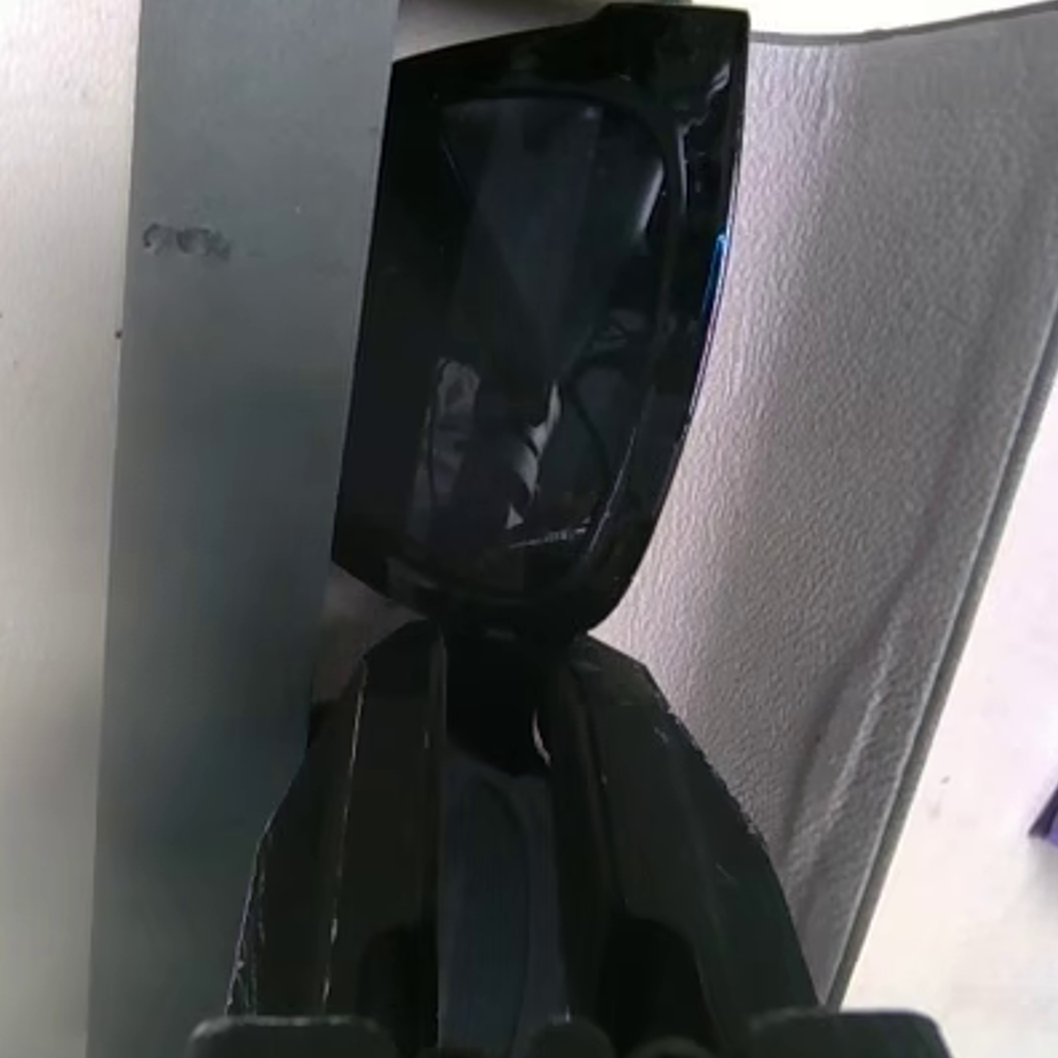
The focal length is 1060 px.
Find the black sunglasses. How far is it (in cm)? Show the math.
Pixel: (543, 337)
Opposite edges: (501, 626), (577, 22)
Apparent size = sqrt((577 - 501)**2 + (626 - 22)**2) = 609 px
True size ~ 6.3 cm
Distance from the camera = focal length * true size / apparent size = 1060 * 6.3 / 609 = 11.0 cm
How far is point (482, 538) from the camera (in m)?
0.117
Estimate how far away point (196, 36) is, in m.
0.091
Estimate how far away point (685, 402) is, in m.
0.111
